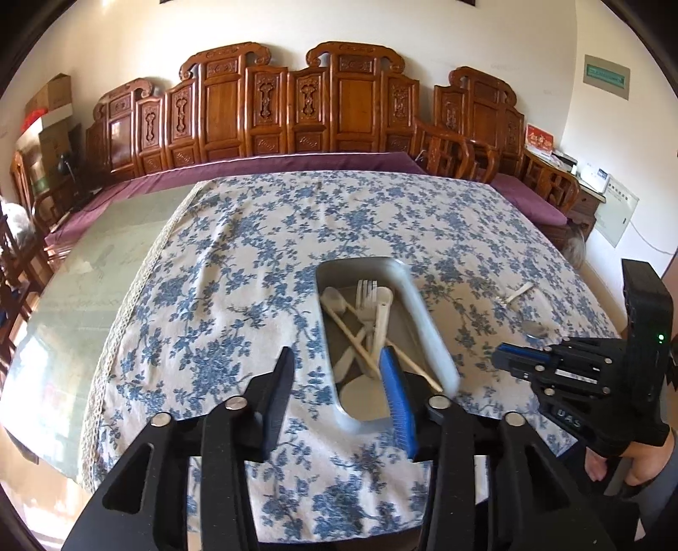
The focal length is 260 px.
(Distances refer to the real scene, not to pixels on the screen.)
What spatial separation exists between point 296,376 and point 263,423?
0.212m

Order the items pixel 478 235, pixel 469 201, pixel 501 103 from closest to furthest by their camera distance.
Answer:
1. pixel 478 235
2. pixel 469 201
3. pixel 501 103

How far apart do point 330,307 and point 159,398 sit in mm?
246

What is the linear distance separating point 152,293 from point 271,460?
0.319 m

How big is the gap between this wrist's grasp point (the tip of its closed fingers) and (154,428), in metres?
0.093

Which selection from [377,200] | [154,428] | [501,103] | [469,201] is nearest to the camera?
[154,428]

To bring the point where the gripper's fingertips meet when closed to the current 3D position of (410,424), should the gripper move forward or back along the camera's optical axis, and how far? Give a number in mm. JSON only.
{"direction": "back", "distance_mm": 54}

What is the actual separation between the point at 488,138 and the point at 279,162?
4.163 ft

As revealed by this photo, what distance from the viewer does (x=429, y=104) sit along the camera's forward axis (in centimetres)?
116.6

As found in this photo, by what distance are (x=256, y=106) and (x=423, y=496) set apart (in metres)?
1.530

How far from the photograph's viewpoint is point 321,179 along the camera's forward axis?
670mm

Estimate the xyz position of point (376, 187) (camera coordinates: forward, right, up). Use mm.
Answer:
(654, 101, 270)

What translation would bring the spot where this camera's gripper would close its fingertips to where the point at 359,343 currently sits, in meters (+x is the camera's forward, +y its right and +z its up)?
(0.154, 0.023, -0.027)

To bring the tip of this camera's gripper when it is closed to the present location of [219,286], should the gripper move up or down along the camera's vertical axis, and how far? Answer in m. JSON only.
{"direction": "up", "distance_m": 0.037}

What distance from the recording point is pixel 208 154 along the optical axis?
3.780 ft

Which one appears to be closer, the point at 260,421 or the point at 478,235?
the point at 260,421

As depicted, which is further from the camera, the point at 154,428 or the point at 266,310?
the point at 266,310

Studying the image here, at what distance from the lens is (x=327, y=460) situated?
21.5 centimetres

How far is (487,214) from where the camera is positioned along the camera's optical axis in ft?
1.983

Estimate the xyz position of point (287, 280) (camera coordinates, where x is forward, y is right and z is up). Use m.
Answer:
(0.388, -0.078, 0.012)

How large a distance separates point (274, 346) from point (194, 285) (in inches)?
7.07

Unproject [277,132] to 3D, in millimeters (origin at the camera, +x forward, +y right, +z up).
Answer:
(1151, -317, 811)

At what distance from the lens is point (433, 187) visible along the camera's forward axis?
694 mm

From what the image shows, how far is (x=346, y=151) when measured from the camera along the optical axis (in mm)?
1250

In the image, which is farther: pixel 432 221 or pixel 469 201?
pixel 469 201

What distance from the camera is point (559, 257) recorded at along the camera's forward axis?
19.61 inches

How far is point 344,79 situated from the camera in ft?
3.389
